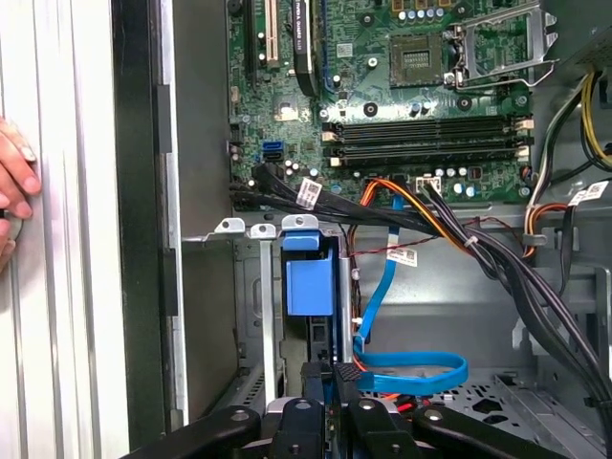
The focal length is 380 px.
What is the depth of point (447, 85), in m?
0.307
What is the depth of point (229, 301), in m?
0.322
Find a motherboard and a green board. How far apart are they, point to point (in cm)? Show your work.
Motherboard: pixel (354, 91), depth ≈ 31.7 cm
Green board: pixel (273, 110), depth ≈ 32.5 cm
Offset across the image ≈ 7.0 cm
Depth offset = 32.5 - 31.7 = 0.8 cm
Distance = √(offset across the image² + depth offset²) = √(7.0² + 0.8²) = 7.0 cm
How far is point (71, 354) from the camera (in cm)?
37.4
